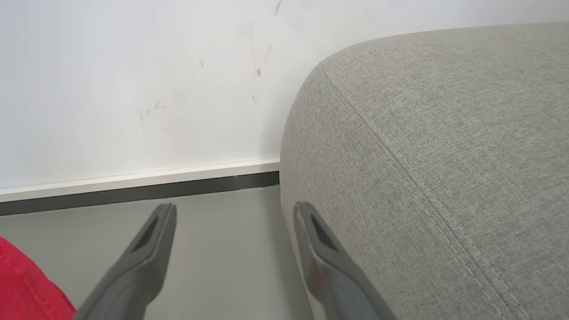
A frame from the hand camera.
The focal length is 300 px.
nearer the camera, pixel column 555, row 254 or the seat at column 463, row 175: Pixel column 555, row 254
pixel column 287, row 297 to the dark baseboard at column 117, row 196 straight line: 404 millimetres
nearer of pixel column 287, row 297 and the dark baseboard at column 117, row 196: Pixel column 287, row 297
lens-to-pixel column 137, row 174 distance: 545 millimetres
camera depth of pixel column 357, row 101: 268 millimetres
depth to pixel column 425, row 64: 274 millimetres
direct distance pixel column 137, row 174–the seat at column 463, row 175: 537 millimetres
camera-to-pixel column 350, row 111 distance: 267 millimetres
